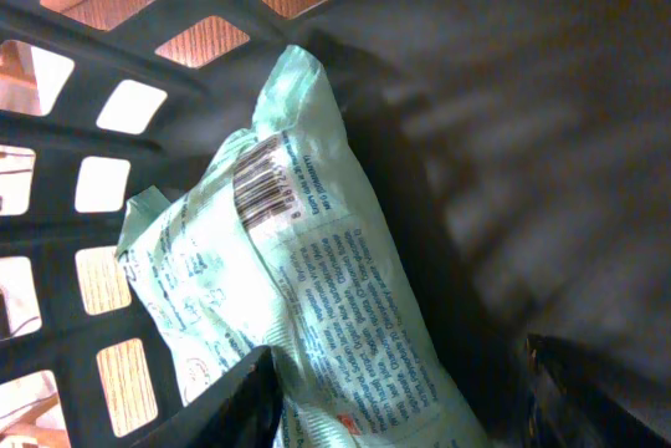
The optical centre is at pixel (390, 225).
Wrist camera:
[request] what's the x/y/z offset of the pale green printed packet from the fingertips in cm? camera axes: x right, y down, z forward
[reply] (-2.7, -2.5, -0.8)
[request] In cm, what are the coordinates of the barcode in a camera-aligned frame (x right, y down, z forward) whose origin is the gripper's fingertip point?
[reply] (-2.6, -3.9, -0.8)
